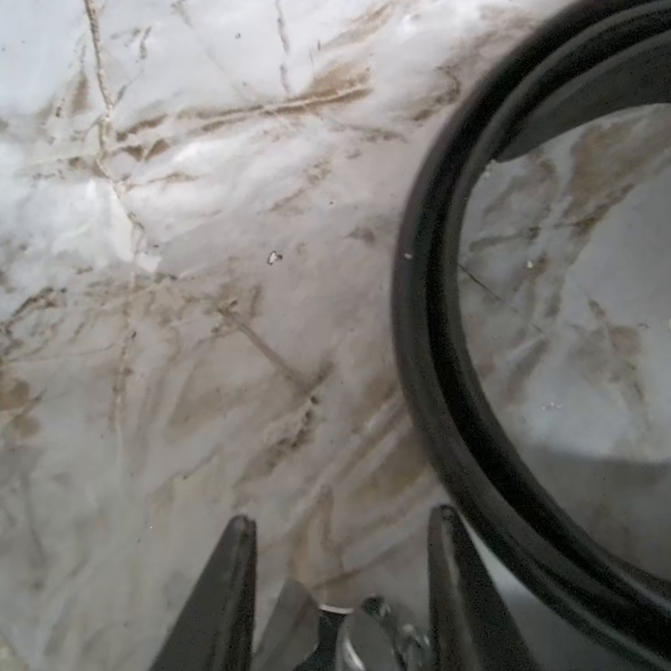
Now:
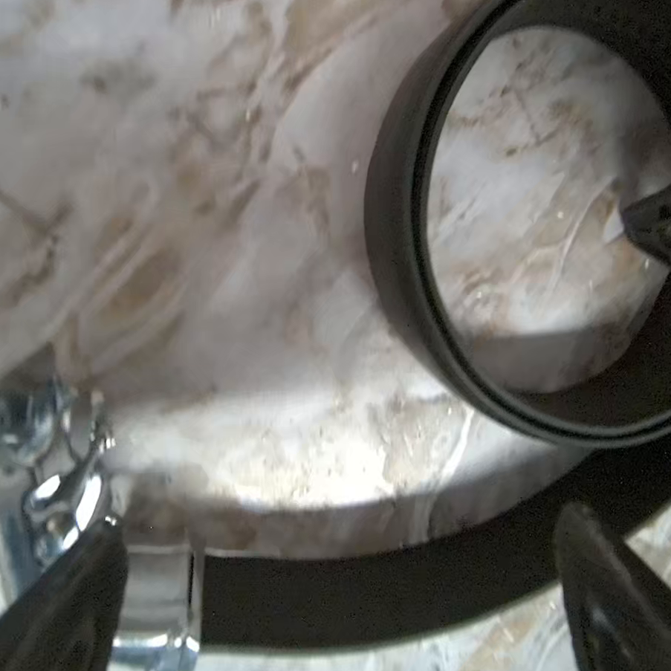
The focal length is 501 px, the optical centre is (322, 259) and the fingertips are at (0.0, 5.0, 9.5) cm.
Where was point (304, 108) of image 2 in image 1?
[599, 255]
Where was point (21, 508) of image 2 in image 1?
out of view
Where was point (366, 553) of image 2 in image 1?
out of view
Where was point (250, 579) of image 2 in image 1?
out of view
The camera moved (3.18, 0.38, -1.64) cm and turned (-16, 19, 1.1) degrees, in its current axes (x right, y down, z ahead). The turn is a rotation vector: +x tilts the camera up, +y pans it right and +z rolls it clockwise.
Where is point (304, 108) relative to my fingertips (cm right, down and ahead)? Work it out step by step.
In image 1: (599, 255)
Lens distortion: small
Without the rotation = (599, 255) rotated by (16, -19, -1.1) degrees = (414, 115)
Shift in x = 414 − 304 = 110 px
Pixels from centre = 414 − 322 = 92 px
Depth = (focal length × move right − pixels from centre × move ahead) ÷ shift = (501 × 3.18 − 92 × (-1.64)) ÷ 110 = (1593.18 − (-150.88)) ÷ 110 = 1744.06 ÷ 110 = 15.9 cm
Right of the camera ≈ -0.6 cm
Down from the camera ≈ -4.4 cm
From the fingertips = (right, down, depth) − fingertips = (-0.6, -4.4, 15.9) − (0.0, 5.0, 9.5) = (-0.6, -9.4, 6.4) cm
Is that point where the fingertips would close? no
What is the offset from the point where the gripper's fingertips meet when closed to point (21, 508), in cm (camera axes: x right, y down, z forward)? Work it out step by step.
In image 1: out of view, so can't triangulate
Depth ≈ 13.1 cm
Right of the camera ≈ -7.9 cm
Down from the camera ≈ 6.1 cm
From the fingertips = (right, down, depth) − fingertips = (-7.9, 6.1, 13.1) − (0.0, 5.0, 9.5) = (-7.9, 1.1, 3.6) cm
Is that point where the fingertips would close? no
